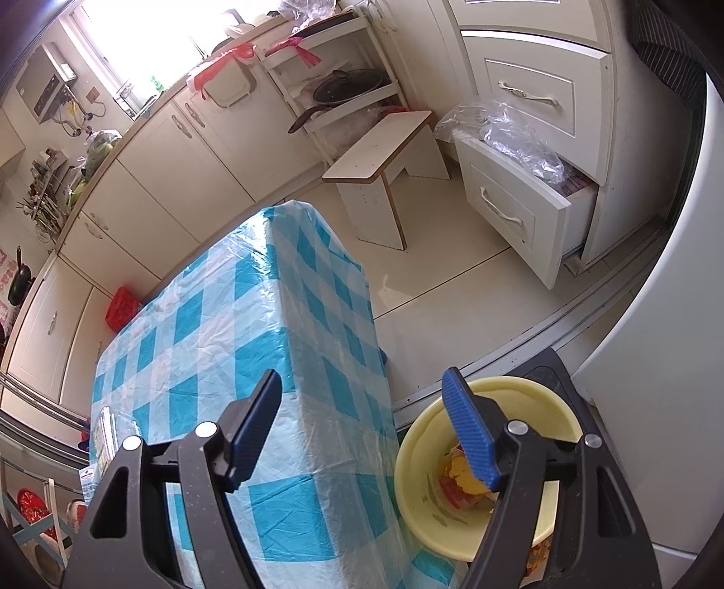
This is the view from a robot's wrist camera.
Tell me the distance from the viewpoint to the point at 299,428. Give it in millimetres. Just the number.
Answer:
159
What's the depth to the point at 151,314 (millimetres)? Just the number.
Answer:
336
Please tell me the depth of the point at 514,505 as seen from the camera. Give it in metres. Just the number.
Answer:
0.043
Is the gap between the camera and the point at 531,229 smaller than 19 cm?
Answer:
no
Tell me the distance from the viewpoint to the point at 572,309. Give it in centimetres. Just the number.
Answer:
49.7
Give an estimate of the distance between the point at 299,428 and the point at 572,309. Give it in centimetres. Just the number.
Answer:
61.7
